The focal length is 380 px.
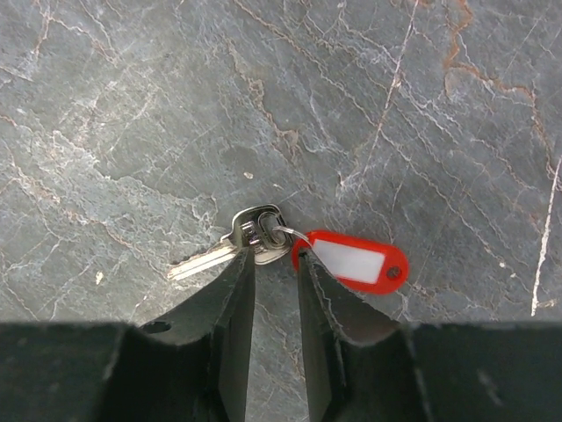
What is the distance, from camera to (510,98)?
15.2 centimetres

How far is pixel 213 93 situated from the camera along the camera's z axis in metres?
0.147

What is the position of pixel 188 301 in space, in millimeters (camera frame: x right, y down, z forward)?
(-23, 22, 92)

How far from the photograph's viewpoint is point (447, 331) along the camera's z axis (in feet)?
0.111

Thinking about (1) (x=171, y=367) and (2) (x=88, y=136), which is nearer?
(1) (x=171, y=367)

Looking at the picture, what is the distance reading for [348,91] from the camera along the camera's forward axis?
149 mm

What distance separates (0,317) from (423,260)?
0.178 m

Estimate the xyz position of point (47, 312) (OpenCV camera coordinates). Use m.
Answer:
(-0.097, 0.042, 0.156)

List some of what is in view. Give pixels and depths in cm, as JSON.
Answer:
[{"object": "red tag", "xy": [357, 262], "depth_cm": 15.5}]

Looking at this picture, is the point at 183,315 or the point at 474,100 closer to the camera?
the point at 183,315

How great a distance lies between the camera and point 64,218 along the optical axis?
0.151m

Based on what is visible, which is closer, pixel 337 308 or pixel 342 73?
pixel 337 308

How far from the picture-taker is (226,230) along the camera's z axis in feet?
0.507

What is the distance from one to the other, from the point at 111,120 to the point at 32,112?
0.100 feet

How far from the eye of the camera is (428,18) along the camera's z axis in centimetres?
14.6

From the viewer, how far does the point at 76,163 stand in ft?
0.487

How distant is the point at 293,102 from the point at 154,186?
64 mm

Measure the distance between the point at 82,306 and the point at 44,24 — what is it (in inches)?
4.36
